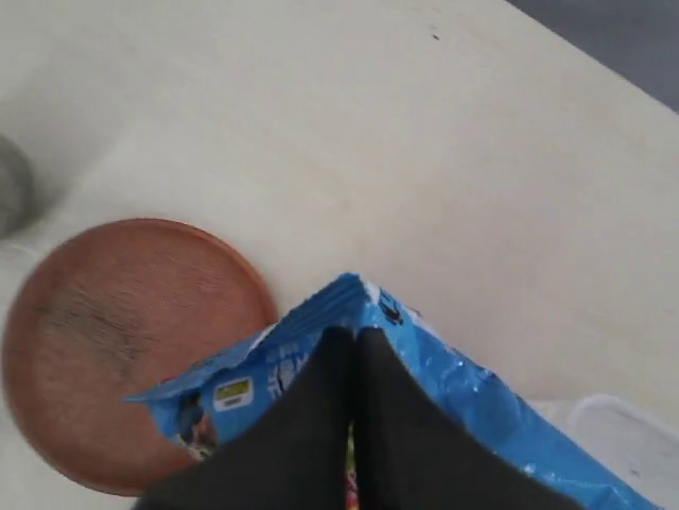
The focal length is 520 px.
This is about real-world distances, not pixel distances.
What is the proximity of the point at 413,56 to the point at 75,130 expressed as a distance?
0.769ft

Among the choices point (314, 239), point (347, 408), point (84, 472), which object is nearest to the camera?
point (347, 408)

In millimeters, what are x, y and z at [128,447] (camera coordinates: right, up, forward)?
(-116, -117, 292)

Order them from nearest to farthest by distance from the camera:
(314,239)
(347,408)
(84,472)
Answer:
(347,408) → (84,472) → (314,239)

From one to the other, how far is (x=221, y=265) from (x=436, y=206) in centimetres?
15.0

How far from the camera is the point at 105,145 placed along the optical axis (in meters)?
0.333

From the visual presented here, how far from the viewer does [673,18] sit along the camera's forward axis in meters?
0.529

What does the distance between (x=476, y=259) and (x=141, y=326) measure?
0.219 m

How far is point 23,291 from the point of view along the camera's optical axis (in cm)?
29.6

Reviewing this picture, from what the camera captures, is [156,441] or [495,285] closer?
[156,441]

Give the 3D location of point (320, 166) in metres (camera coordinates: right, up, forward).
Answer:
(-0.012, 0.047, 0.353)

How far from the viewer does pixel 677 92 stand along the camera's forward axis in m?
0.509

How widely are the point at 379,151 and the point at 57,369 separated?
238mm

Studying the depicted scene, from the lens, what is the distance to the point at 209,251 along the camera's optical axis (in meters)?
0.319

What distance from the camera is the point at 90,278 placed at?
30.5 cm

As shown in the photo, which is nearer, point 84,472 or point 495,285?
point 84,472

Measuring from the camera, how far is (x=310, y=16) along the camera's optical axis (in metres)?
0.375

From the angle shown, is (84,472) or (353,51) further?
(353,51)

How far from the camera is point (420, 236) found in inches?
13.98

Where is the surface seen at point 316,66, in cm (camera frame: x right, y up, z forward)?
(-1.5, 11.9, 36.8)

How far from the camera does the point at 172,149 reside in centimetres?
33.9

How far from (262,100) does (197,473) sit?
0.320 m

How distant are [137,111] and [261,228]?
0.111 m
